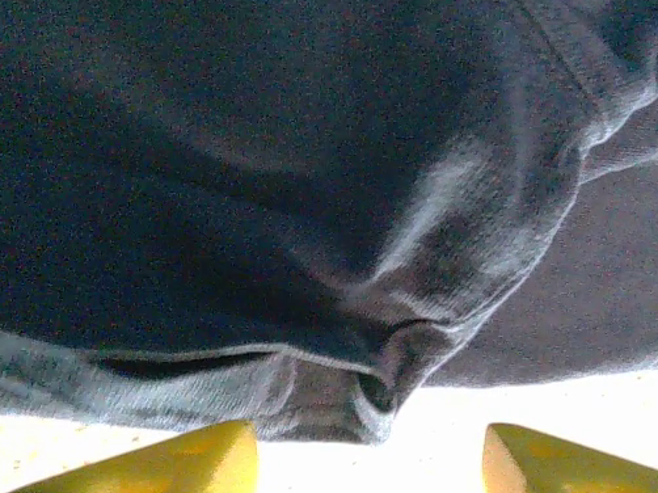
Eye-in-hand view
Is the fabric at [278, 188] further left than the gripper is? Yes
Project the fingertip-to-fabric at [278, 188] vector onto the approach axis: how long is it? No need to be exact. 50 mm
